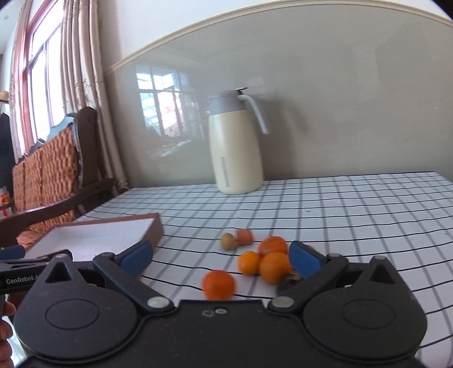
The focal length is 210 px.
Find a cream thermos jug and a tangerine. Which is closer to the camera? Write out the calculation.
Cream thermos jug: at (233, 141), depth ≈ 52.6 cm
Tangerine: at (217, 282), depth ≈ 22.4 cm
Compare the depths: 22.4 < 52.6
Closer to the camera: tangerine
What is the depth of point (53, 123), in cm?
121.1
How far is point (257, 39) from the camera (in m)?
0.522
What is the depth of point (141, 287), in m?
0.063
